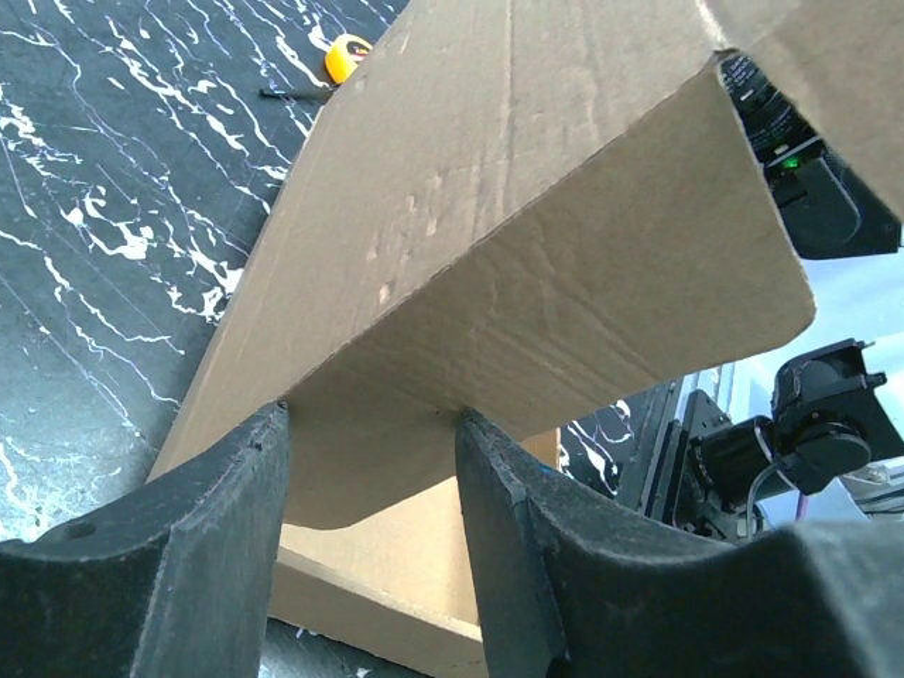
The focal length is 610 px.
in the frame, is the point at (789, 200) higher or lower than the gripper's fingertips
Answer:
higher
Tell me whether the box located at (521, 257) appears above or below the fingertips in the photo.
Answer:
above
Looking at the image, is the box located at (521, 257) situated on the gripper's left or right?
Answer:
right
